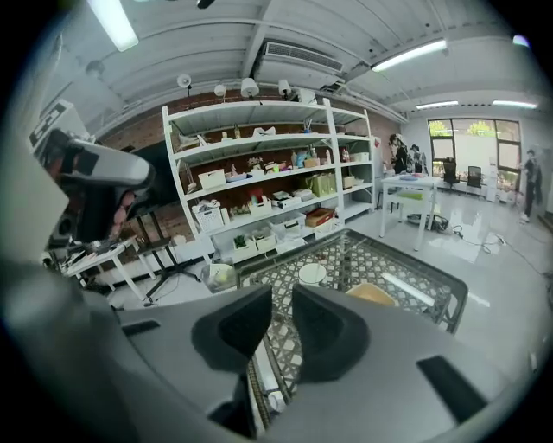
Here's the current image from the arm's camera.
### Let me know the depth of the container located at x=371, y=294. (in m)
0.28 meters

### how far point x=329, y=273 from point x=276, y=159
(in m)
1.95 meters

